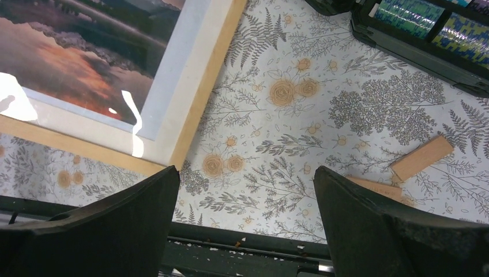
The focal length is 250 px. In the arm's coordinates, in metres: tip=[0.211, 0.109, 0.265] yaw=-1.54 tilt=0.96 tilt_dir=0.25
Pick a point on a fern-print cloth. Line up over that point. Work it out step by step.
Fern-print cloth: pixel (318, 102)
Spot straight below the gripper: (296, 160)
Offset right in the image ≈ 0.036 m
Offset up in the image ≈ 0.091 m
Image right, in the arm's axes = (cos(yaw), sin(yaw)) = (cos(-1.54), sin(-1.54)) = (0.031, -1.000)
Image up, in the arm's axes = (-sin(yaw), cos(yaw)) = (1.000, 0.031)
Move = offset right · image right + offset up · image up = 0.036 · (0.031, -1.000) + 0.091 · (1.000, 0.031) = (0.092, -0.033) m
Goal = tip + move = (0.211, 0.109) + (0.092, -0.033) = (0.303, 0.076) m
Distance to move = √(0.092² + (-0.033)²) = 0.098 m
Lined up before moving (within 0.02 m)? 0.098 ≥ 0.02, so no
